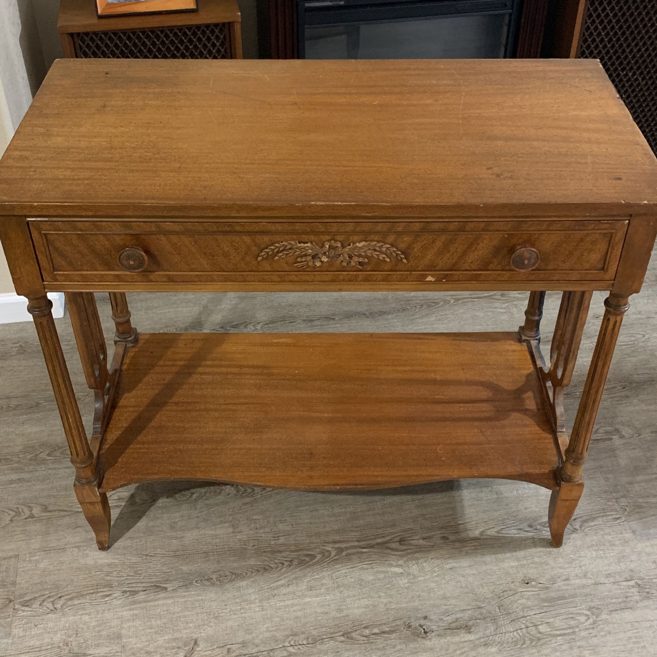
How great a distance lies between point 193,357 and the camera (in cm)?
194

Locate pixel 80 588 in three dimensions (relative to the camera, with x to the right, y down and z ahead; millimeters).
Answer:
(-523, 546, 1703)

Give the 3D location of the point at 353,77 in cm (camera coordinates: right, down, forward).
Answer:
(5, -47, 153)

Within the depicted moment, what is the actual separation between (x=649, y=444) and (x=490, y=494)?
0.44 meters

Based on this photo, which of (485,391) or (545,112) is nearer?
(545,112)

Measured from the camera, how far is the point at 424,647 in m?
1.61

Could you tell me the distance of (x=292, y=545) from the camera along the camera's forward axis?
5.86 feet

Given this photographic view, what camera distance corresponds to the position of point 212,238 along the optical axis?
1274mm

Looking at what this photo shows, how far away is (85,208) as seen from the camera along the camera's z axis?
1.22 metres

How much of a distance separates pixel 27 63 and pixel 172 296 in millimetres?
783

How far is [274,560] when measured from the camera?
176cm

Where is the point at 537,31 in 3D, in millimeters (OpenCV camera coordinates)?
(654, -930, 2527)

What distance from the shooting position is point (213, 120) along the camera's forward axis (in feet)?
4.61

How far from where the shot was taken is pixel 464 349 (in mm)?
1957

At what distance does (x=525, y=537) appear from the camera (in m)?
1.81

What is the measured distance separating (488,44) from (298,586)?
1.79 meters

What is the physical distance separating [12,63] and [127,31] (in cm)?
33

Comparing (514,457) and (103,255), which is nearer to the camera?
(103,255)

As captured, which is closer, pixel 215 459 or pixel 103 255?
pixel 103 255

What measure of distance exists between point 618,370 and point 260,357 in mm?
989

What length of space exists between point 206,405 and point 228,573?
1.21ft
